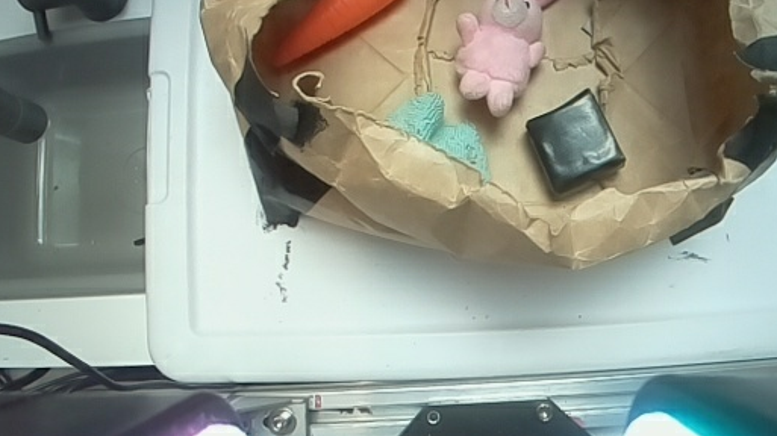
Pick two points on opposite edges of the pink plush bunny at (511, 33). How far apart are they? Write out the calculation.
Physical span: about 4.3 cm
Edge pixels: (479, 15), (544, 52)
Apparent span = sqrt((544 - 479)^2 + (52 - 15)^2) = 75 px
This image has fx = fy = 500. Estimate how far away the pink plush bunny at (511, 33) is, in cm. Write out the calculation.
Depth = focal length * physical span / apparent span = 500 * 4.3 / 75 = 28.7 cm
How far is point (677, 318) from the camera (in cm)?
28.2
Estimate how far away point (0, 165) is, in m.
0.319
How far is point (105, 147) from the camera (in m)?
0.316
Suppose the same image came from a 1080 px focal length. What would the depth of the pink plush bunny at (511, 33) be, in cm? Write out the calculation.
Depth = focal length * physical span / apparent span = 1080 * 4.3 / 75 = 61.9 cm
